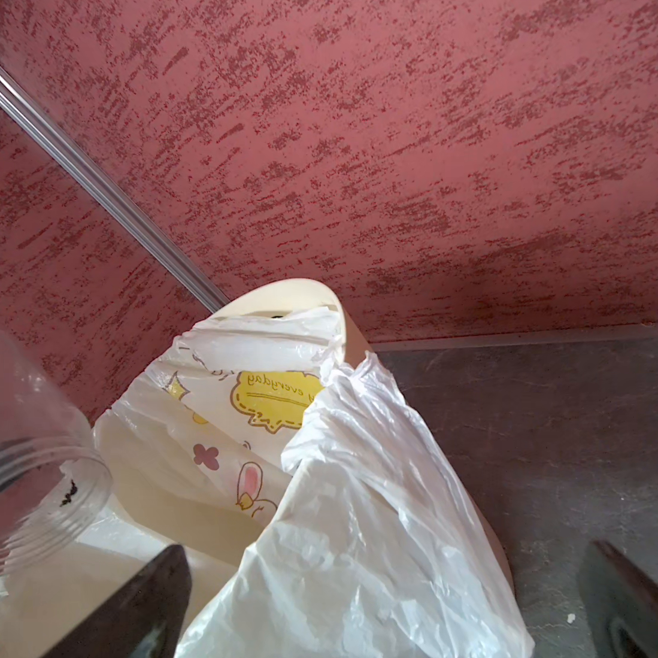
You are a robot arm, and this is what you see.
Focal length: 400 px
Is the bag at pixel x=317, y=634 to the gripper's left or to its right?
Left for the bag at pixel x=317, y=634.
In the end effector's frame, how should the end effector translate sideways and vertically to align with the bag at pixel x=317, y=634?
You'd move 2.5 centimeters to the left and 7.5 centimeters down.
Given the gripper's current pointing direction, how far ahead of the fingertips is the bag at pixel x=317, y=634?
Roughly 2.8 centimeters ahead of the tips.
